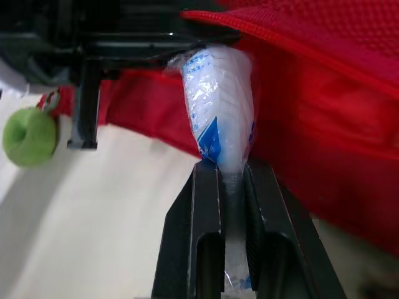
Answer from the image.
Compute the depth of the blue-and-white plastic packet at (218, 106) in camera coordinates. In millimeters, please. It's 81 millimeters away.
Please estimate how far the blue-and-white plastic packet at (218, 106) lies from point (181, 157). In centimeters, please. About 9.0 centimeters, straight-line.
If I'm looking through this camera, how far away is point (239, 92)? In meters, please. 0.085 meters from the camera.
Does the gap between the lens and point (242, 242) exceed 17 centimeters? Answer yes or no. No
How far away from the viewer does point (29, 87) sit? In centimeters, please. Point (29, 87) sits about 11.8 centimeters away.
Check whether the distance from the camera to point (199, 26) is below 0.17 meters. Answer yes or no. Yes
